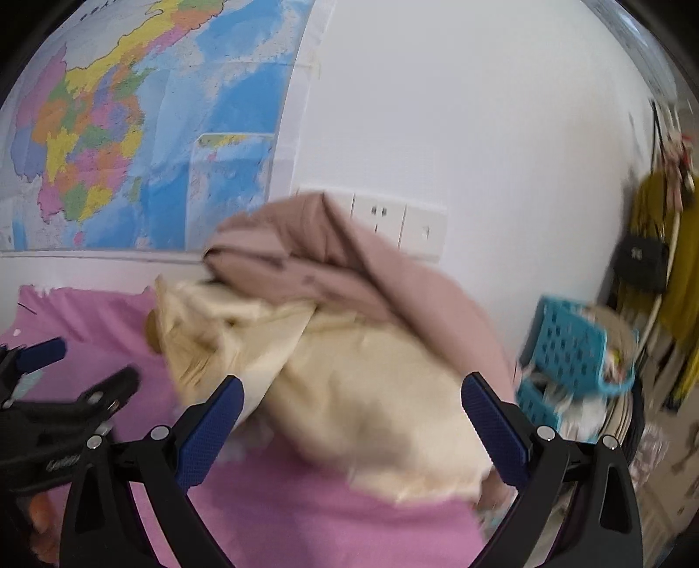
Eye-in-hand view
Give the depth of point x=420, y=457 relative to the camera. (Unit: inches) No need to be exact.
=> 7 in
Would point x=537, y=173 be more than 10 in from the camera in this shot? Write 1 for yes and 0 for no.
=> 1
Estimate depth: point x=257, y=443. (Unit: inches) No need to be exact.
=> 11 in
